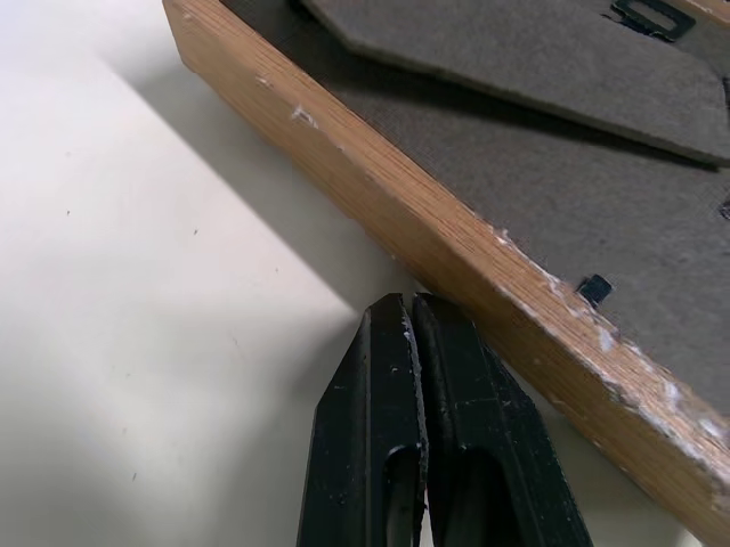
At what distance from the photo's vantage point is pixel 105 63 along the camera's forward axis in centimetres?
13.3

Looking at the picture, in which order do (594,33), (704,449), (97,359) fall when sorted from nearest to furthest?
(704,449), (97,359), (594,33)

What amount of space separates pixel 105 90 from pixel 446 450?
5.28 inches

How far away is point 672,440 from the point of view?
68mm

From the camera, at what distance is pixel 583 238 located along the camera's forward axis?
10.0 cm

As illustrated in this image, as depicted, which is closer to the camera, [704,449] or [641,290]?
[704,449]

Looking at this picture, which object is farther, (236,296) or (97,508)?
(236,296)

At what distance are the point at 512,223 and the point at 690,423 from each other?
0.049m

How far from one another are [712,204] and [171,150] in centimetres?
14.1

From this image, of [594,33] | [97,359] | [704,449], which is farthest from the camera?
[594,33]

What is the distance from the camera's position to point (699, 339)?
9.2 centimetres

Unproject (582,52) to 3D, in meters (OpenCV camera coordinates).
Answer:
(0.057, -0.058, 0.116)

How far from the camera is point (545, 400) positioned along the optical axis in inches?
3.57

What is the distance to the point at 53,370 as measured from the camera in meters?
0.092

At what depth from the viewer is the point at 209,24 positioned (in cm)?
9.7

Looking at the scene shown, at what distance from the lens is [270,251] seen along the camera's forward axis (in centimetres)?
10.8

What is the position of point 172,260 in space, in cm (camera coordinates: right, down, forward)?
(-4.5, -0.4, 10.6)

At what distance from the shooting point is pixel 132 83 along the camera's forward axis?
0.427 feet

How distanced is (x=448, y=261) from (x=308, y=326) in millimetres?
36

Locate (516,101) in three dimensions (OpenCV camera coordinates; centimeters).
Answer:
(3.6, -4.1, 10.6)

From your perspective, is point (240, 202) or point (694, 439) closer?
point (694, 439)

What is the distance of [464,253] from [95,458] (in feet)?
0.258
